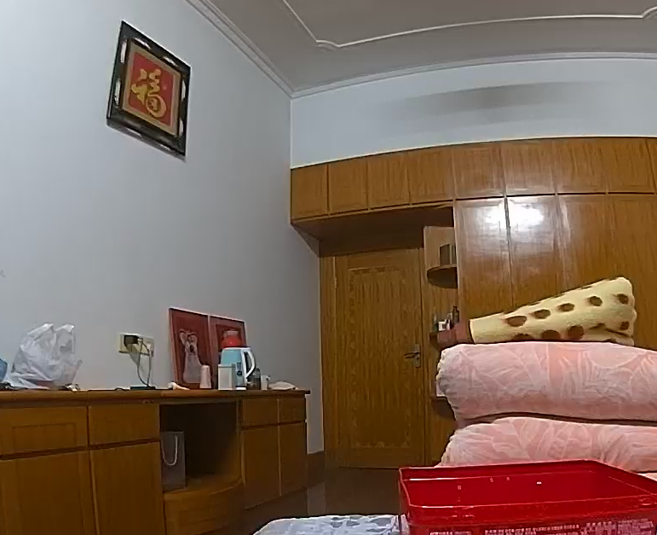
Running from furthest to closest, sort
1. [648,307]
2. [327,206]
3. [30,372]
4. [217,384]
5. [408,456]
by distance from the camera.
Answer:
[327,206]
[408,456]
[648,307]
[217,384]
[30,372]

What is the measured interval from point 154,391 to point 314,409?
2.46 m

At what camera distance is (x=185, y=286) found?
2.94 metres

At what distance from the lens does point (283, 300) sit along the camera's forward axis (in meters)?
4.00

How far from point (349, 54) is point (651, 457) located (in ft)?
12.65

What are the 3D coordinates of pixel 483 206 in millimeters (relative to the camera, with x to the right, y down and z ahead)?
(1116, -477, 3728)

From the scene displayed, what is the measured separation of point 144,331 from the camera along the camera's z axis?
8.423 ft

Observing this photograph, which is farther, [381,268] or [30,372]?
[381,268]

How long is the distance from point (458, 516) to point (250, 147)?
372.7 cm

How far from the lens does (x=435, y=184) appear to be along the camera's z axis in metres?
3.91

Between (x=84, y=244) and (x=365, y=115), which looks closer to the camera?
(x=84, y=244)

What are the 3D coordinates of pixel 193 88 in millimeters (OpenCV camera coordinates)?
(-868, -1206, 3224)

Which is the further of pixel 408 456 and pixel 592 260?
pixel 408 456

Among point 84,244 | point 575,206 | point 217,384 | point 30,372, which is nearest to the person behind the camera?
point 30,372

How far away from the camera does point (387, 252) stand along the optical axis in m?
4.42

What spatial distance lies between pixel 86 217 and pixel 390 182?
241.2 cm

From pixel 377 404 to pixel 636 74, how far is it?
354.0 centimetres

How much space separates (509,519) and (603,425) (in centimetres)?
87.2

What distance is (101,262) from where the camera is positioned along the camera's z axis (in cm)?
235.2

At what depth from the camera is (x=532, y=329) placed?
1.21 meters

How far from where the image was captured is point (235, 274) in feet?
11.27

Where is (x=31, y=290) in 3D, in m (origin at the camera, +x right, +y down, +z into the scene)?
(-1.231, 0.028, 1.945)

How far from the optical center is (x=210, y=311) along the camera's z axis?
3.13 m
